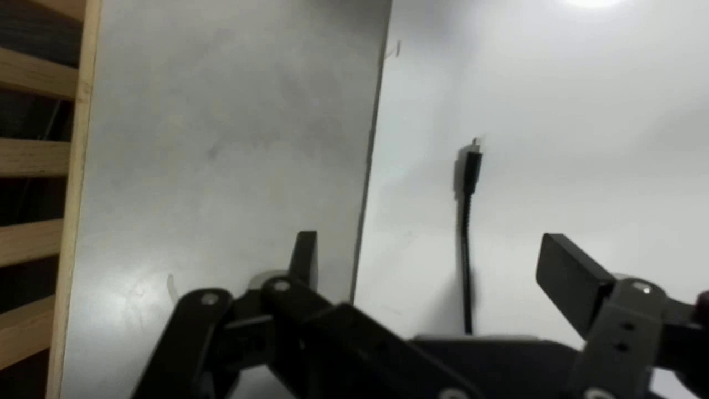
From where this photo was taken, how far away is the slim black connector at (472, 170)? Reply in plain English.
Approximately 7.6 inches.
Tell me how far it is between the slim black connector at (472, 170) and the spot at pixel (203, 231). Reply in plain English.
5.5 inches or so.
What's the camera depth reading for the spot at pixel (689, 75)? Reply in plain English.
I'd say 7.6 inches.
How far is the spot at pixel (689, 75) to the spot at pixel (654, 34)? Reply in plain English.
About 1.0 inches, straight-line.
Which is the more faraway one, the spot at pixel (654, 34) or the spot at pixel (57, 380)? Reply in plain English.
Looks like the spot at pixel (57, 380).
